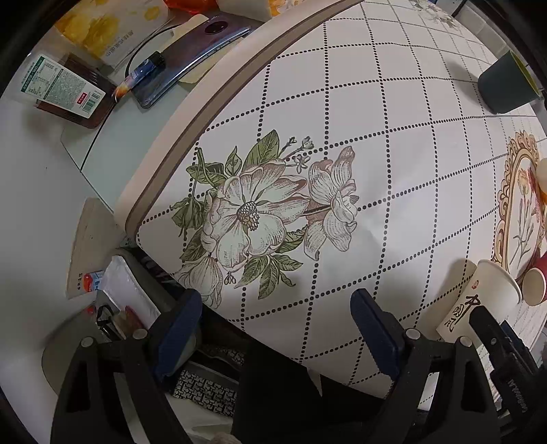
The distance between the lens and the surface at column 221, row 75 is 165 mm.
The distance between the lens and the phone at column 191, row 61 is 164 mm.
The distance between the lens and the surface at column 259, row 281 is 174 mm.
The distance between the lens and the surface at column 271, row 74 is 164 mm.
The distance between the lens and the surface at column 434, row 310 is 162 mm.
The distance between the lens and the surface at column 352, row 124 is 161 mm.
